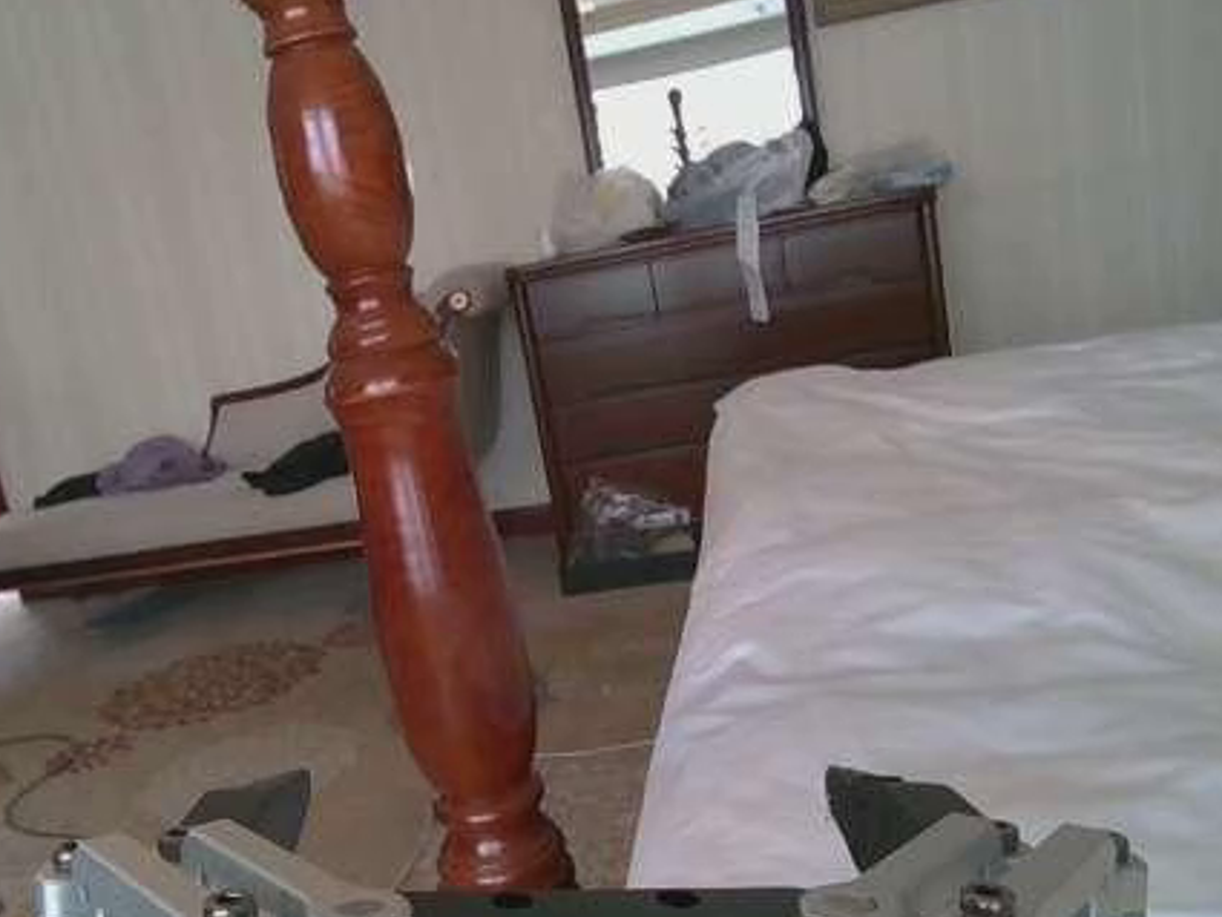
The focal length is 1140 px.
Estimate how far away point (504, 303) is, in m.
3.327
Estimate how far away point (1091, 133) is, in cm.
328.7
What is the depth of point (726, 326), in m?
3.136
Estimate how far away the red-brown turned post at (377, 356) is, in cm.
71.1
